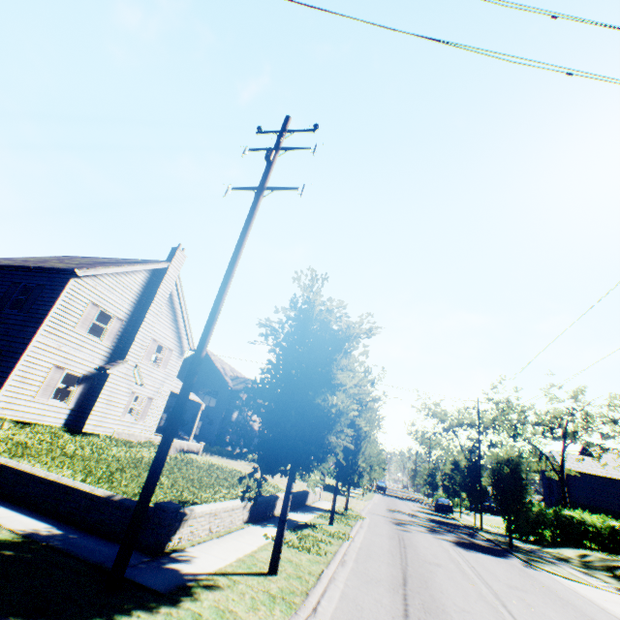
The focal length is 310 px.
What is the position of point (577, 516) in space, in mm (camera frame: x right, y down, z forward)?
(24788, 19140, 28688)

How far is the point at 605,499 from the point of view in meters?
36.1

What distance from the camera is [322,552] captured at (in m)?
9.52

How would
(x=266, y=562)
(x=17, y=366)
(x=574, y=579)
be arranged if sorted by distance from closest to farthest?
(x=266, y=562), (x=17, y=366), (x=574, y=579)

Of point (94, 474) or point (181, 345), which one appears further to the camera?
point (181, 345)

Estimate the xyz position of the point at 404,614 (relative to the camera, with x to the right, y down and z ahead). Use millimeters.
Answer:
(2052, 6619, 6734)

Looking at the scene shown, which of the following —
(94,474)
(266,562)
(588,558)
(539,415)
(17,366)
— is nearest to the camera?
(266,562)

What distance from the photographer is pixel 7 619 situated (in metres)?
3.74

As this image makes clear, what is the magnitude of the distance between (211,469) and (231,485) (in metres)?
4.08

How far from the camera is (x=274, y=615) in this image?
5230mm

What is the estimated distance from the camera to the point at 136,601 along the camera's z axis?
4730 mm

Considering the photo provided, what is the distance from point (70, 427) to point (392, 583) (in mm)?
16380

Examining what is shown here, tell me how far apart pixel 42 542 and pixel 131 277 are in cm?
1531

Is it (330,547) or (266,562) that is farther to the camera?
(330,547)

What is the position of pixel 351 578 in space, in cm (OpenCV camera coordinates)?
(109, 712, 821)

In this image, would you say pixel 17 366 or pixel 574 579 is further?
pixel 574 579

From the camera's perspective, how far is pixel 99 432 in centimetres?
1681

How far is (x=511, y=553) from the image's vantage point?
18.8 metres

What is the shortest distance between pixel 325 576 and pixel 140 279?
715 inches

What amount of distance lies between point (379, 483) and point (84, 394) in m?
53.9

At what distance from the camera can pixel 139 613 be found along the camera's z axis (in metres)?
4.44

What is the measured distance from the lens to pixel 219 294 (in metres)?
7.12

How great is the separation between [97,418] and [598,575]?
2973 cm
